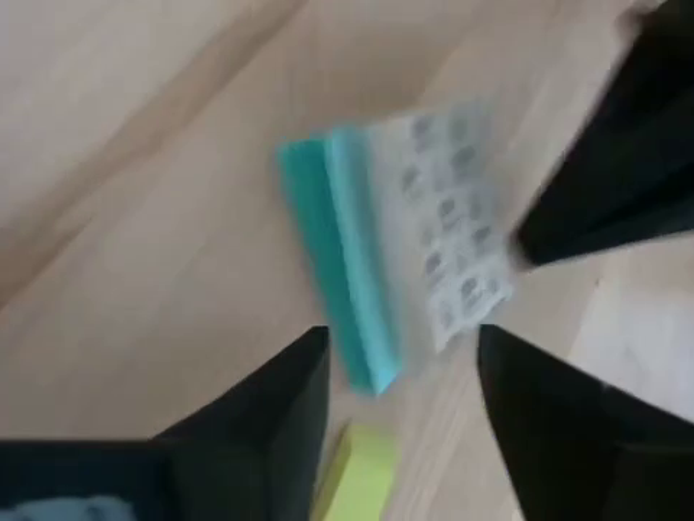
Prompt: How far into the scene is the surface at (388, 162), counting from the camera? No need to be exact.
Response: 5 in

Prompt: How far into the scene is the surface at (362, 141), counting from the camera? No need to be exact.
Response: 5 in

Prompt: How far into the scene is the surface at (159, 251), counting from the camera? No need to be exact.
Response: 4 in

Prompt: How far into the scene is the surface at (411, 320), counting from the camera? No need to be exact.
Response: 5 in

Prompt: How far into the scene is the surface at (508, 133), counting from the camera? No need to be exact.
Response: 8 in

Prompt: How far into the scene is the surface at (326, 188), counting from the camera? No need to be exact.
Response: 5 in

